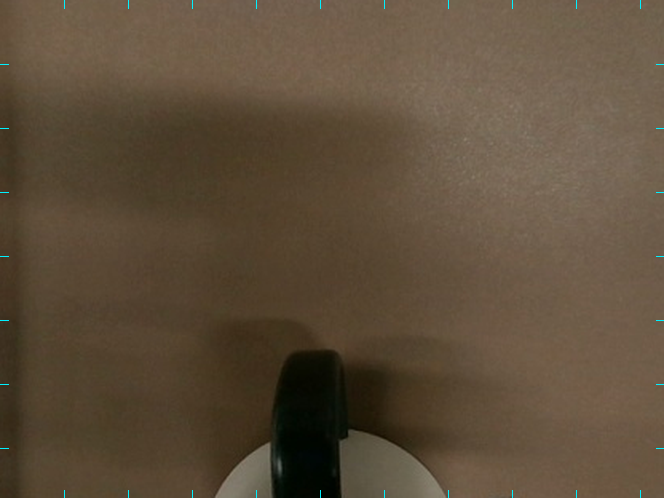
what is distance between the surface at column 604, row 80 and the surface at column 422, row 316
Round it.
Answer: That's roughly 4 in.
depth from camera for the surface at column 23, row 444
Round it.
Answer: It's about 8 in away.
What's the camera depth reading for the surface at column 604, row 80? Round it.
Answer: Around 7 in.
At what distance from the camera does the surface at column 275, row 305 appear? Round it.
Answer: I'd say 8 in.
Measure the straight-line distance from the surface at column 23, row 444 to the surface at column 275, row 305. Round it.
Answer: 4 in
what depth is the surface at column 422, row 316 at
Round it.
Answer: It's roughly 8 in from the lens.
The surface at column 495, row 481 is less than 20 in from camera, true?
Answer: Yes
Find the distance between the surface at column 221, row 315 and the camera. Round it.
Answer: Roughly 8 in from the viewpoint.
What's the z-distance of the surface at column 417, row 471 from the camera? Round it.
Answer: It's 8 in away.
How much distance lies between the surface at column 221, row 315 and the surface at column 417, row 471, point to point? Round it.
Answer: Looks like 3 in.
